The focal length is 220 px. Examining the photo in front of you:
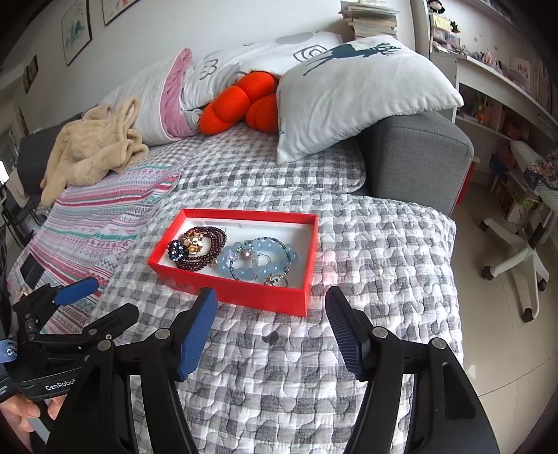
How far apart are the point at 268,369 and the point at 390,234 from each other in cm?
22.6

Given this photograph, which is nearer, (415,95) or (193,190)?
(415,95)

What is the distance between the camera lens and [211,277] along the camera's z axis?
190mm

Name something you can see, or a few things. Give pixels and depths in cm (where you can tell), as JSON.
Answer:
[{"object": "thin green chain", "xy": [259, 275]}, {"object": "pillow", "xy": [352, 87], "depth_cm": 28.9}]

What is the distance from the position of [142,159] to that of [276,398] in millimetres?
939

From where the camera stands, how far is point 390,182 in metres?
0.327

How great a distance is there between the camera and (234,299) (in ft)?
0.720

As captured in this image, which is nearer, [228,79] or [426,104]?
[426,104]

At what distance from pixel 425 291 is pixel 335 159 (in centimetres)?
33.4

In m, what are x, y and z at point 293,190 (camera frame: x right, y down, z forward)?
(0.037, -0.081, 0.374)

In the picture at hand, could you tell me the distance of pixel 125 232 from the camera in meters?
0.425

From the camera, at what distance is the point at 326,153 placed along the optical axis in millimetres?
458

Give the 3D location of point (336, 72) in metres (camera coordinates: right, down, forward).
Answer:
(0.121, -0.313, 0.309)

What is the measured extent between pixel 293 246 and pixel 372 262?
0.339 feet

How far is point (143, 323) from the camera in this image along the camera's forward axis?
218mm

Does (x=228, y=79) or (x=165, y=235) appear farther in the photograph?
(x=228, y=79)

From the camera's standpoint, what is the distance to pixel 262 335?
0.201m

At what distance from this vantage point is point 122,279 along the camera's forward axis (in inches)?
10.80
